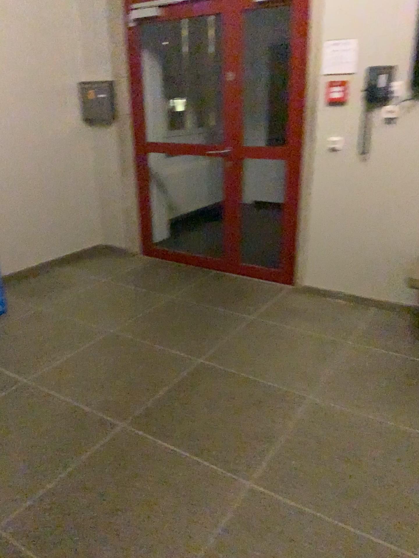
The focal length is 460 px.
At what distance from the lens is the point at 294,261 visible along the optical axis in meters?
3.73

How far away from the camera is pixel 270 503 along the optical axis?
176cm

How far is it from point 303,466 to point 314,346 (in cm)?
104

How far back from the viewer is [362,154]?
3.17m

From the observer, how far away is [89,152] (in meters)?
4.37

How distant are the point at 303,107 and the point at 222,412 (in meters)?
2.23

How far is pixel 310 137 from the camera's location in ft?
11.1

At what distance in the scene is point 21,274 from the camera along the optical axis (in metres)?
4.11

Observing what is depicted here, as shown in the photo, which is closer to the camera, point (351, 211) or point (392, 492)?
point (392, 492)

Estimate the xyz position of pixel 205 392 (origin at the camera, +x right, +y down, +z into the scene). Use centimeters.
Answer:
(-2, 63, 245)

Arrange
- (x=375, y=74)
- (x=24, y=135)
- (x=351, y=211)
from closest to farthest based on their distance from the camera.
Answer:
1. (x=375, y=74)
2. (x=351, y=211)
3. (x=24, y=135)

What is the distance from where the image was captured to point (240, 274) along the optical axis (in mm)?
3943

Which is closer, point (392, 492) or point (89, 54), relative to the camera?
point (392, 492)

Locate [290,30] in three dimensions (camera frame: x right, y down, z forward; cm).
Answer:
(55, -165, 314)

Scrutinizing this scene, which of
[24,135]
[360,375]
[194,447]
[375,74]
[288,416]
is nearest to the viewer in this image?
[194,447]

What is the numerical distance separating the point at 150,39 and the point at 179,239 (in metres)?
1.91

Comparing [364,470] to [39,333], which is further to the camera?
[39,333]

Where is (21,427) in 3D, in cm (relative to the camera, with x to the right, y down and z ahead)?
(-89, 73, 220)

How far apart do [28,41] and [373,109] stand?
2787 millimetres

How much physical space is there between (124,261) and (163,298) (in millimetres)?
965

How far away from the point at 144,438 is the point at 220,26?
2.99 m

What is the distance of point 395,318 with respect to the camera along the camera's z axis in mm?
3184

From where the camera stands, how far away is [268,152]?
3.58m
